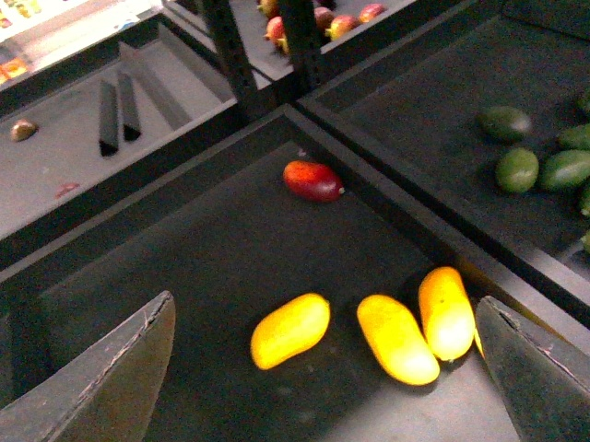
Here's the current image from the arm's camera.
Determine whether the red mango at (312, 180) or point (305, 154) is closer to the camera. red mango at (312, 180)
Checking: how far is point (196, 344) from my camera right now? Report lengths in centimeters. 54
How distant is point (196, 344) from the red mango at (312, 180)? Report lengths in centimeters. 32
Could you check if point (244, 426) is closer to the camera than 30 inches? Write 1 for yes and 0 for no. 1
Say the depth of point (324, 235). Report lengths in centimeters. 61
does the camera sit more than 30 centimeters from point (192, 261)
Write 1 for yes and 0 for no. 1
